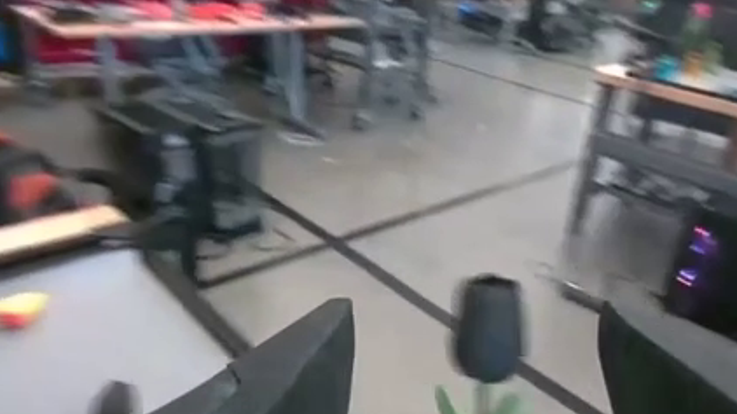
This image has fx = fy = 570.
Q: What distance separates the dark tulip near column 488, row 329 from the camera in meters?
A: About 0.23 m.
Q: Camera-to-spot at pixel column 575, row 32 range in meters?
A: About 5.29 m.
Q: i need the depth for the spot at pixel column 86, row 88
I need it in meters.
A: About 3.85 m.
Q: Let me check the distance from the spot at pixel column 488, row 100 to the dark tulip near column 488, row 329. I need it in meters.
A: About 4.79 m.
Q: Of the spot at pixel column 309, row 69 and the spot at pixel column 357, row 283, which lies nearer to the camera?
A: The spot at pixel column 357, row 283.
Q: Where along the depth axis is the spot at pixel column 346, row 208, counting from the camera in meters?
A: About 2.89 m.
